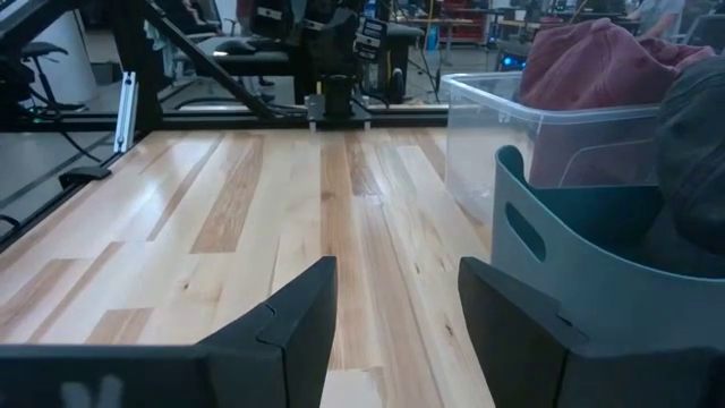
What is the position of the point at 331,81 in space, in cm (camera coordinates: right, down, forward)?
(-6.1, -23.6, 68.8)

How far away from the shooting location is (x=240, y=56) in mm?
1151

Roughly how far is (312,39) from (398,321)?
37.9 cm

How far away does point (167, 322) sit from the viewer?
294mm

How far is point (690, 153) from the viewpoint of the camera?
27.7 cm

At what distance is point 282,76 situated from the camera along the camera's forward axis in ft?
4.016

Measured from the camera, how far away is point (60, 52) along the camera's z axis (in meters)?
3.251

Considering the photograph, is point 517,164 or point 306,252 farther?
point 306,252

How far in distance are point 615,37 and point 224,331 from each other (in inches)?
16.76

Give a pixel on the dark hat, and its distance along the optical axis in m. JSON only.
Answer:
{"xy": [694, 147], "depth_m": 0.276}

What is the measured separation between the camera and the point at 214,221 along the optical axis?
1.409 ft

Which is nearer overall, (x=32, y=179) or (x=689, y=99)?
(x=689, y=99)

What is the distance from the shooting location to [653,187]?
0.361 m

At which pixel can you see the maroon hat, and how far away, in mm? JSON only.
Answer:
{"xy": [595, 66], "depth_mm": 358}

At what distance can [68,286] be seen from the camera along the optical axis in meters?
0.328

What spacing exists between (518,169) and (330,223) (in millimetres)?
211

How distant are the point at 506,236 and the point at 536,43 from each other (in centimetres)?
28.4

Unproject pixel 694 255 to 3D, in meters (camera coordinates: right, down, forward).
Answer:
(0.253, 0.037, 0.279)

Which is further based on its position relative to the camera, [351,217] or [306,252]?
[351,217]
